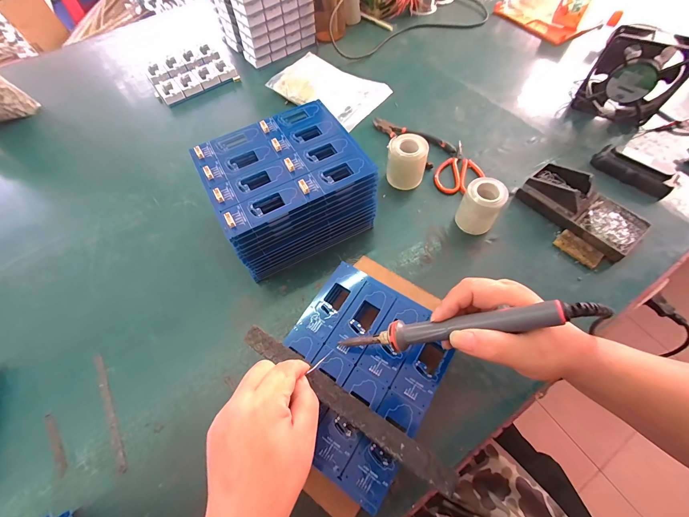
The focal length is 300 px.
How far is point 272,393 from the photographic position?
0.228 meters

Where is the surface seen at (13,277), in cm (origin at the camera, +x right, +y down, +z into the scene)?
(-49.5, 2.9, 45.0)

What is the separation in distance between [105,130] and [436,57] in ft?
2.353

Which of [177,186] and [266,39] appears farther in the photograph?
[266,39]

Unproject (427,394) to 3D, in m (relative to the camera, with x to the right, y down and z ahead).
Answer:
(0.083, 0.137, 0.304)

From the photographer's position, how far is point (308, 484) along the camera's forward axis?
30.8 cm

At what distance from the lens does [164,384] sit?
36.6cm

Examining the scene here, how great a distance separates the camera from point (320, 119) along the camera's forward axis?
1.341 feet

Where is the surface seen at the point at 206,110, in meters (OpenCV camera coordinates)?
(-0.286, -0.307, 0.627)

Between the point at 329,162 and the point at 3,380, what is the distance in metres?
0.487

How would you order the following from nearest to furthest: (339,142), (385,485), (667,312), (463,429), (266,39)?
(385,485) < (463,429) < (339,142) < (667,312) < (266,39)

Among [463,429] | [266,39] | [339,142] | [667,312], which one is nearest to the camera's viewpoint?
[463,429]

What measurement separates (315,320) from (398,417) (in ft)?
0.428

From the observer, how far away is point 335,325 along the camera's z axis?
1.121 ft

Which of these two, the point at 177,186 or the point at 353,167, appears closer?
the point at 353,167

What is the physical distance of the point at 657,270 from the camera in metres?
0.398

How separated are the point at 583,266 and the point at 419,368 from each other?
10.95 inches

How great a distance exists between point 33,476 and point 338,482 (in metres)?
0.346

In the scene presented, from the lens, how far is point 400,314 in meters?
0.342

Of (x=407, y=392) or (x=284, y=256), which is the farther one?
(x=284, y=256)

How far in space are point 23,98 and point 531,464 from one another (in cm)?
115.1

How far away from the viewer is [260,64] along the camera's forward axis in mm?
673

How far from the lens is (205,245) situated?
45.9 cm
